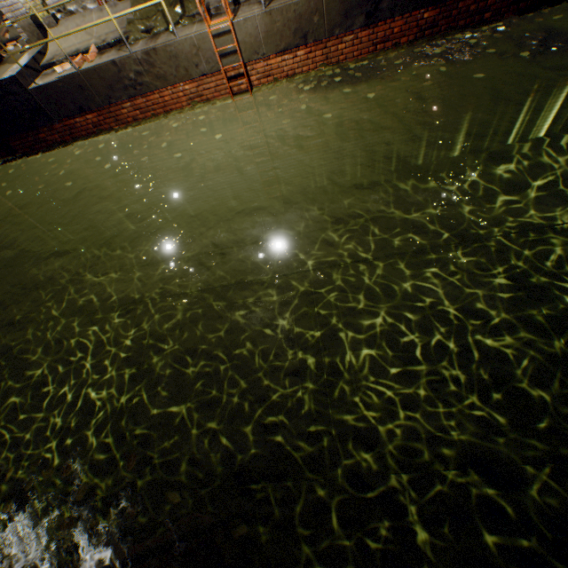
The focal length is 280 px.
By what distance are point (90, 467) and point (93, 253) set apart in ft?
21.7

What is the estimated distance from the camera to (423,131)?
745cm

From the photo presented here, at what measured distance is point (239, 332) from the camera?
7969mm

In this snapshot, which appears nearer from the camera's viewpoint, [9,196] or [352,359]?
[352,359]

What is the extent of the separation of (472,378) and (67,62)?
1133 centimetres

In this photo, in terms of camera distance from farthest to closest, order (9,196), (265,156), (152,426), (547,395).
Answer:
1. (9,196)
2. (265,156)
3. (152,426)
4. (547,395)

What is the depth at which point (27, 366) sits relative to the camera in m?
8.93

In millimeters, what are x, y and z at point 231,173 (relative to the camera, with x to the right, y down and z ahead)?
(-1506, -3152, 8102)

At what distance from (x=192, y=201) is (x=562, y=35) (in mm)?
9469

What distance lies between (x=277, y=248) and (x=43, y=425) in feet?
26.8

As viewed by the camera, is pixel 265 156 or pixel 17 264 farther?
pixel 17 264

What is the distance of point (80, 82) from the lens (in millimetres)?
5961

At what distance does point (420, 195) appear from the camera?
27.1ft

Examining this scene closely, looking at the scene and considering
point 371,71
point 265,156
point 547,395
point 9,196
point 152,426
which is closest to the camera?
point 547,395

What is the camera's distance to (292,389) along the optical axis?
267 inches

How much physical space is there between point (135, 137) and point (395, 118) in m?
6.50

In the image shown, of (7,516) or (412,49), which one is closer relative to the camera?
(412,49)

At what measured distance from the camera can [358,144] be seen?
7613 mm

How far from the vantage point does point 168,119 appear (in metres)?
6.76

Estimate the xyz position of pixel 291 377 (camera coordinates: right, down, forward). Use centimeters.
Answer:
(18, 228, 693)

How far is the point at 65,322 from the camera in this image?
9.39 metres

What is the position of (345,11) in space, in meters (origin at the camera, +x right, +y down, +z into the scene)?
(1.15, -5.09, 5.31)

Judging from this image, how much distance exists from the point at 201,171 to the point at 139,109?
76.9 inches
